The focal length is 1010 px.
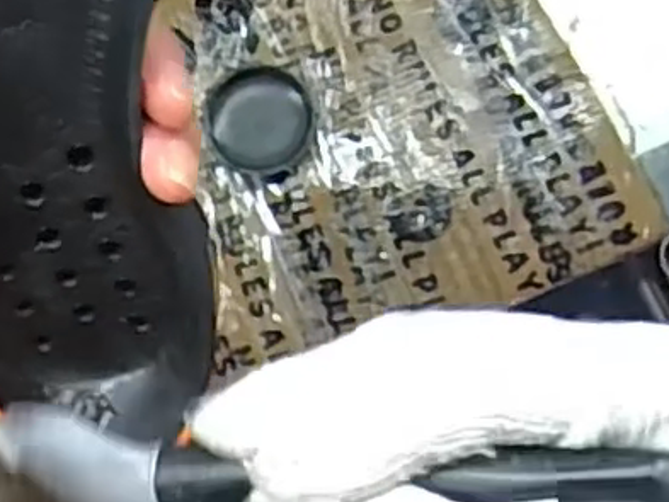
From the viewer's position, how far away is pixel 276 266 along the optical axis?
0.568 m

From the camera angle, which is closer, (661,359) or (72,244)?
(661,359)

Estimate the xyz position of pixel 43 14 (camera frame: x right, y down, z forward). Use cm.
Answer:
(-6.1, -5.0, 20.7)

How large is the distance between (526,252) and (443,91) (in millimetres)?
99

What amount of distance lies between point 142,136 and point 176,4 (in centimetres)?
36.1

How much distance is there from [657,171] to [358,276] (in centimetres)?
17.1

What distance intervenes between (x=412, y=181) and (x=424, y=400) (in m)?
0.367

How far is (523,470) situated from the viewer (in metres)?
0.211

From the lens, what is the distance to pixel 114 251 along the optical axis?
0.837 feet

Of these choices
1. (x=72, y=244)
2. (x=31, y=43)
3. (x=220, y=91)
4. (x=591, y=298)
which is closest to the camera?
(x=31, y=43)

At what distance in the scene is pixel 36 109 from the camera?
0.221 m

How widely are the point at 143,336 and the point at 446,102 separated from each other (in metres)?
0.328

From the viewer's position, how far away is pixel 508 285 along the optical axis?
0.568 m

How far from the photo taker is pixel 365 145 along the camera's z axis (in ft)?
1.866

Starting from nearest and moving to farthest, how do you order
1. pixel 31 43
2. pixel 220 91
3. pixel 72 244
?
pixel 31 43
pixel 72 244
pixel 220 91

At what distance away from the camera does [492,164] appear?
0.567 m

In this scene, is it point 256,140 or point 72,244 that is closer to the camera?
point 72,244

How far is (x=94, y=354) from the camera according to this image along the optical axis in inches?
11.26

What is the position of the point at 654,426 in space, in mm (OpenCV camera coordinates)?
(63, 34, 212)

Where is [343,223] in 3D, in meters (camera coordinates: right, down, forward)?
(0.004, -0.015, 0.567)

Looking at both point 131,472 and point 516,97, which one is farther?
point 516,97

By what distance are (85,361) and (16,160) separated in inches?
3.08

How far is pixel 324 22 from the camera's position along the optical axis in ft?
1.871
